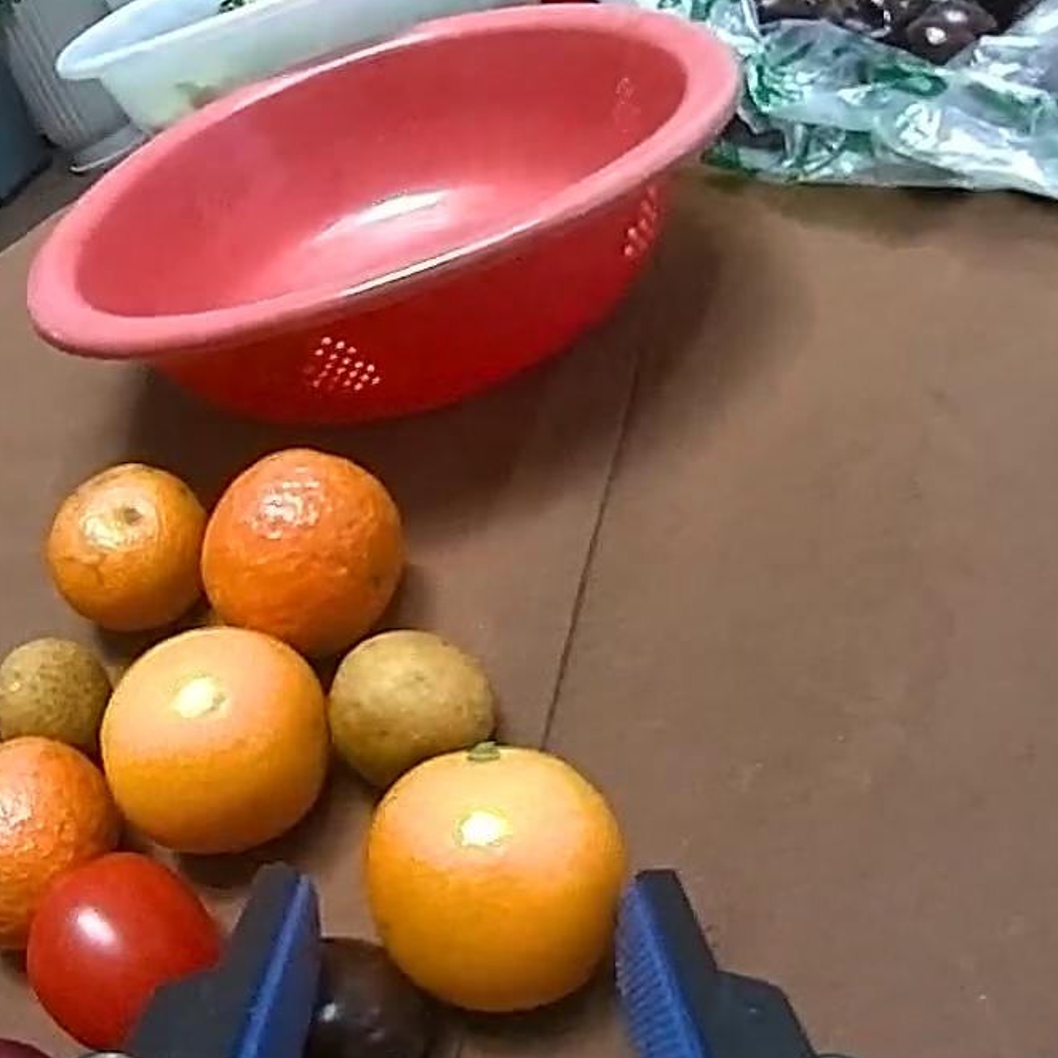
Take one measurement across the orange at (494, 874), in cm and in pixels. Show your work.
True size ≈ 3.5 cm
Opposite edges: (479, 1010), (508, 748)
Size in pixels = √((508 − 479)² + (1010 − 748)²) = 264 px
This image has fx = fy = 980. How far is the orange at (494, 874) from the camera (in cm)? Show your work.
Distance from the camera = focal length × true size / size in pixels = 980 × 3.5 / 264 = 13.0 cm
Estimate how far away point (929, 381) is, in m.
0.20
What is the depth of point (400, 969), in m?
0.13
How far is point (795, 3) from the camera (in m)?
0.28
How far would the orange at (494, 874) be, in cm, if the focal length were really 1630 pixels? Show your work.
Distance from the camera = focal length × true size / size in pixels = 1630 × 3.5 / 264 = 21.6 cm
